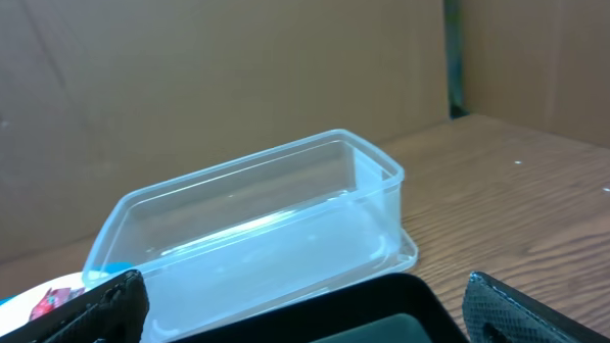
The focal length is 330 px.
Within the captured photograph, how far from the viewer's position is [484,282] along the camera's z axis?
8.6 cm

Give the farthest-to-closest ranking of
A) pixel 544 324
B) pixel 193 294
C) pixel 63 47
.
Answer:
pixel 63 47 → pixel 193 294 → pixel 544 324

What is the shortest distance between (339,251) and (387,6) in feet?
1.533

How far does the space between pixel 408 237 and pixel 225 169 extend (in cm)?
24.8

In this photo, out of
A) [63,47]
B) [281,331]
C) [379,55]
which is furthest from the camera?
[379,55]

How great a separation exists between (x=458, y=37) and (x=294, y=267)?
0.580 metres

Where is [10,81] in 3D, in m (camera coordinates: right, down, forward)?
(-0.427, -0.131, 0.473)

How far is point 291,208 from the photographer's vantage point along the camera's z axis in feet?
1.627

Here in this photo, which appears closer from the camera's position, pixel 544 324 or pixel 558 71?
pixel 544 324

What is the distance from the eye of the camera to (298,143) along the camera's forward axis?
0.466m

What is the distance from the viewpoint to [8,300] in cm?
41.3

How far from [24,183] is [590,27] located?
2.836 feet

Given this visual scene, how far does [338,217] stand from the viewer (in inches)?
12.50

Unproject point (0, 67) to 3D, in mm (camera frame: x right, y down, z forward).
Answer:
(-434, -148, 465)

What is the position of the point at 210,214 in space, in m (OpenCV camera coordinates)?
(-0.132, 0.061, 0.464)

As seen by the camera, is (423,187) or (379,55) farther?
(379,55)

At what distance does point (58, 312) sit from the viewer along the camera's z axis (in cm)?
6.8

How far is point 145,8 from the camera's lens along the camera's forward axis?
488mm

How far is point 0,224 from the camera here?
1.763 ft

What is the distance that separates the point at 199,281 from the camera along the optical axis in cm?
30.4

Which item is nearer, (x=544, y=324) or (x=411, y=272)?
(x=544, y=324)

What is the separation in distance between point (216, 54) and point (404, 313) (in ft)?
1.521

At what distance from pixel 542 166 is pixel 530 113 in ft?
0.496
